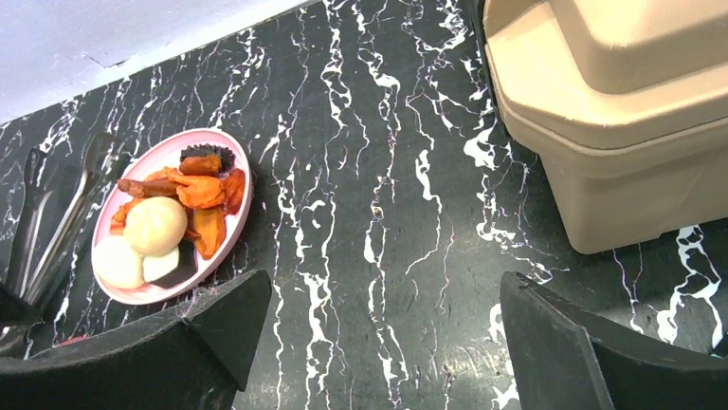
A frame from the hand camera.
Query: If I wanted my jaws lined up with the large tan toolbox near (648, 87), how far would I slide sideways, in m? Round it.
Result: Right: 0.09 metres
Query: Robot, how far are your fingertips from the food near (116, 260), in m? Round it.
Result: 0.37 metres
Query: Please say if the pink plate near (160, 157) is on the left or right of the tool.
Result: Left
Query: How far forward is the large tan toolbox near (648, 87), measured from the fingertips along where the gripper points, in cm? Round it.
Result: 3 centimetres
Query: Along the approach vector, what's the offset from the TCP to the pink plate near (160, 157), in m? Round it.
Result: 0.29 metres
